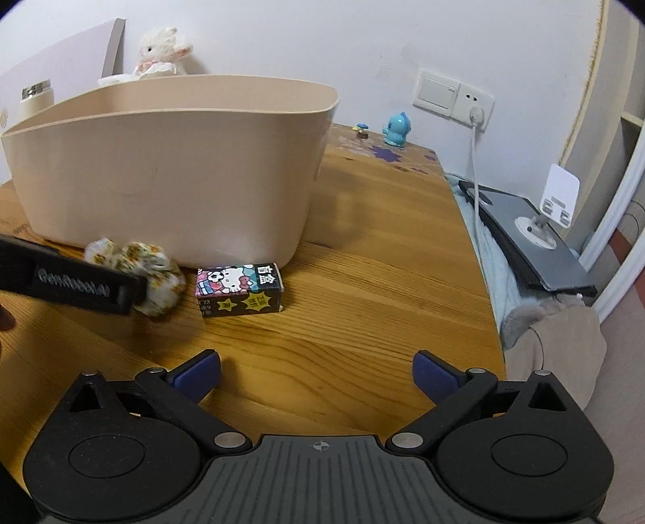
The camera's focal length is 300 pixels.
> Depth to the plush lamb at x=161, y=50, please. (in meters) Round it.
Close to 0.44 m.
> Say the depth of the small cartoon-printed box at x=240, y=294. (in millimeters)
I'd say 172 mm.
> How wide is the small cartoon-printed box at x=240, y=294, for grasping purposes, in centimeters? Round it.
3 cm or so.
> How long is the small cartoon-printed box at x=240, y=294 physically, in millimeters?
53 mm end to end.
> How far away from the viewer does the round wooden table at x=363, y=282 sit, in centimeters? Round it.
Looks like 23 cm.
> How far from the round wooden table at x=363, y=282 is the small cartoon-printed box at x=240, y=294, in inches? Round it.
Roughly 4 in in a straight line.
